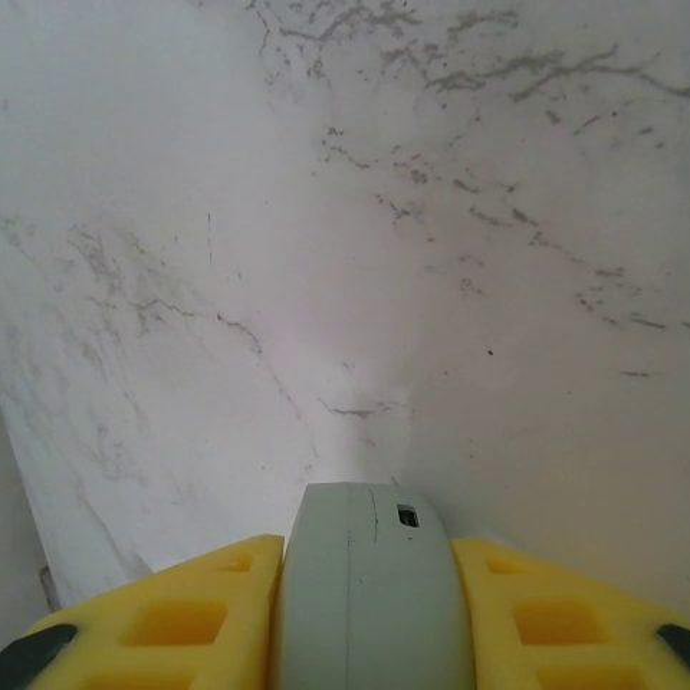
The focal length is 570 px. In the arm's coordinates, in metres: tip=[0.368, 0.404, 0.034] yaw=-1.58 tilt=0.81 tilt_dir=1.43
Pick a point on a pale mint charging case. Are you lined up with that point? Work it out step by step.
Pale mint charging case: pixel (367, 590)
Spot straight below the gripper: (453, 508)
Gap right in the image ~ 0.013 m (measured in the arm's xy plane; from this camera angle, the point appears left of the landing spot)
Gap up in the image ~ 0.012 m (measured in the arm's xy plane; from this camera angle, the point appears below the landing spot)
Image right, in the arm's axes = (cos(yaw), sin(yaw)) = (cos(-1.58), sin(-1.58)) = (-0.009, -1.000)
Image up, in the arm's axes = (-sin(yaw), cos(yaw)) = (1.000, -0.009)
Move = gap right * image right + gap up * image up = 0.013 * (-0.009, -1.000) + 0.012 * (1.000, -0.009) = (0.012, -0.013) m
Target = tip + move = (0.368, 0.404) + (0.012, -0.013) = (0.380, 0.391) m
Distance to move = sqrt(0.012**2 + (-0.013)**2) = 0.018 m
Lined up (within 0.02 m)? 0.018 < 0.02, so yes
